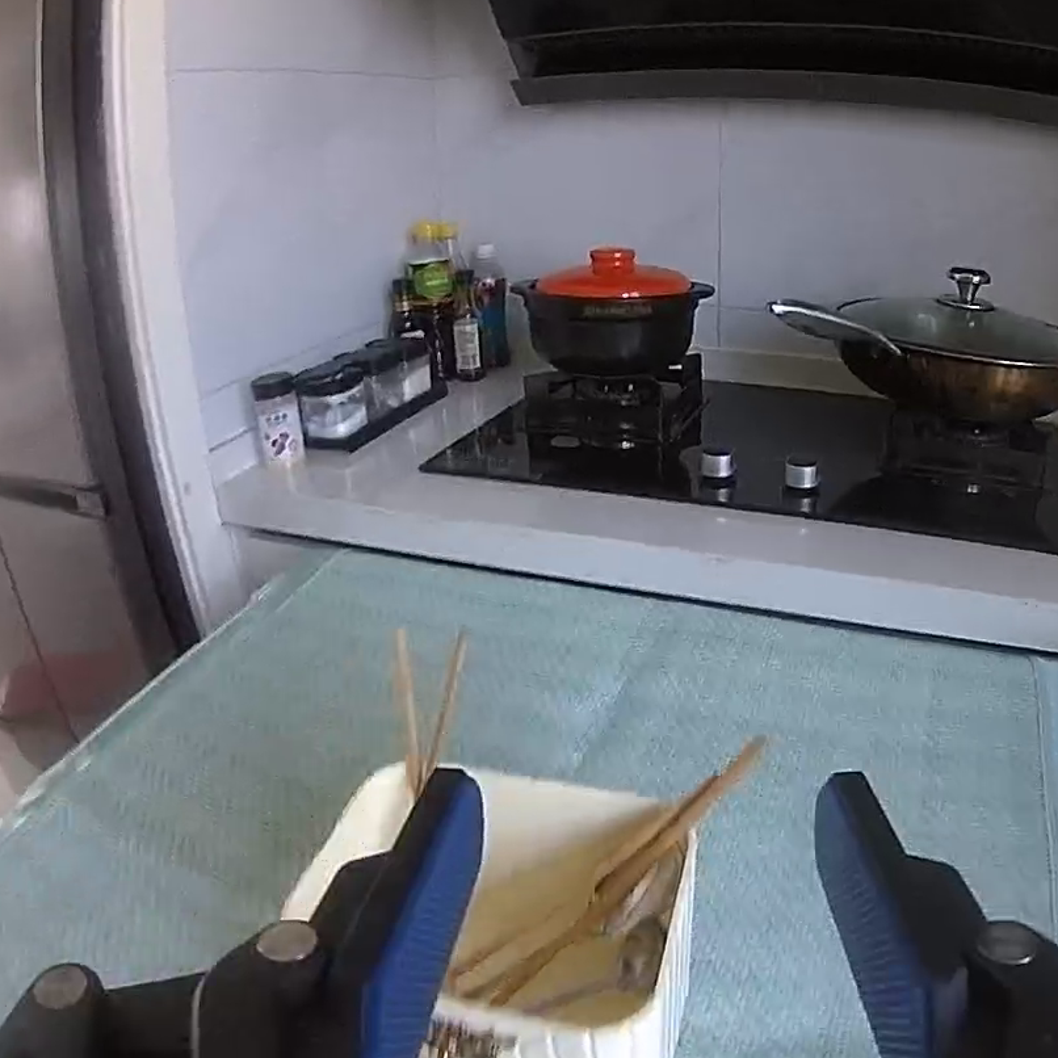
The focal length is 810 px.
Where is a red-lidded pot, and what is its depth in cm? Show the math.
Position in the image: (603, 317)
Edges: (537, 350), (689, 281)
Size in the image = √((689 − 537)² + (350 − 281)²) = 167 px
Real size ≈ 20.2 cm
Depth = focal length × real size / size in the image = 810 × 20.2 / 167 = 98.0 cm
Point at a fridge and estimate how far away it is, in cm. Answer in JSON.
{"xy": [55, 595], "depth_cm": 105.2}
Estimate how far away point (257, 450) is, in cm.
93.7
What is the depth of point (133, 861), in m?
0.456
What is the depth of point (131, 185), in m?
0.655
